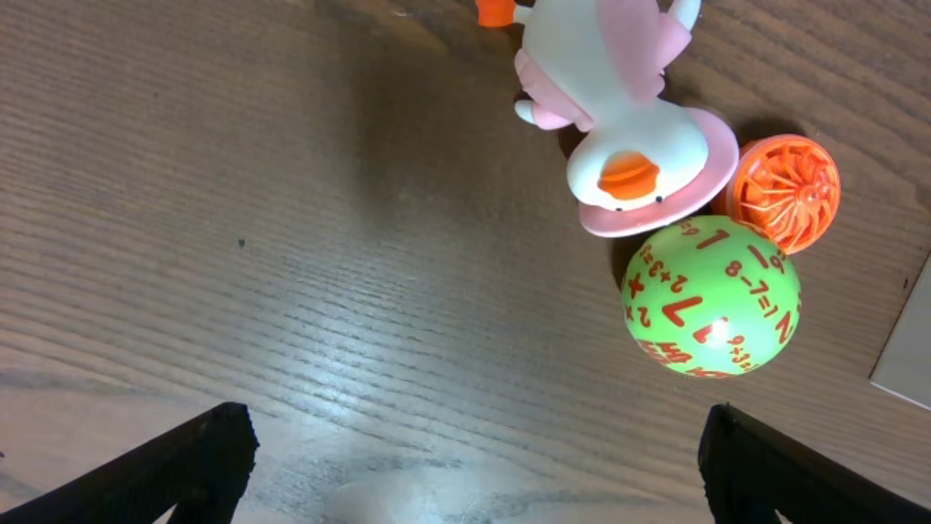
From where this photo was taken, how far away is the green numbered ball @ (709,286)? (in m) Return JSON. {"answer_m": 0.166}
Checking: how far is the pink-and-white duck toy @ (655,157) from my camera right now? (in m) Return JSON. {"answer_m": 0.167}
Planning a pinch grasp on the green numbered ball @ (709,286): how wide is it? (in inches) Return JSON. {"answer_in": 2.4}
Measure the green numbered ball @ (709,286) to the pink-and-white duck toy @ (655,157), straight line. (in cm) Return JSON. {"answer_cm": 4.9}
